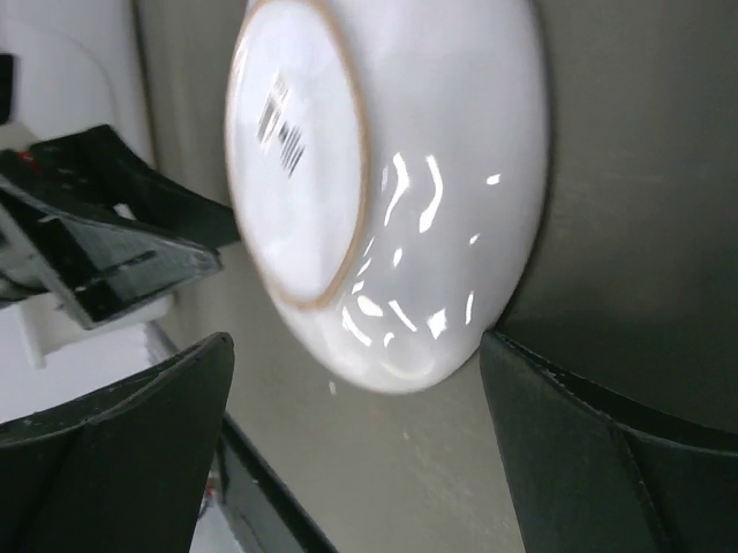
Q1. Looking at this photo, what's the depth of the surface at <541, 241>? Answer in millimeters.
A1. I'd estimate 129 mm.

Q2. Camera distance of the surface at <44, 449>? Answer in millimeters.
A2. About 61 mm.

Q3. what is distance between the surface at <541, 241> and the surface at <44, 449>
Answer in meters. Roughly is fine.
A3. I get 0.12 m.

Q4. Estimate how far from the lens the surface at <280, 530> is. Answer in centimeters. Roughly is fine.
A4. Approximately 37 cm.

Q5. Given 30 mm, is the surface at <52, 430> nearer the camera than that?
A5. no

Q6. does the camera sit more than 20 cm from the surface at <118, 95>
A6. yes

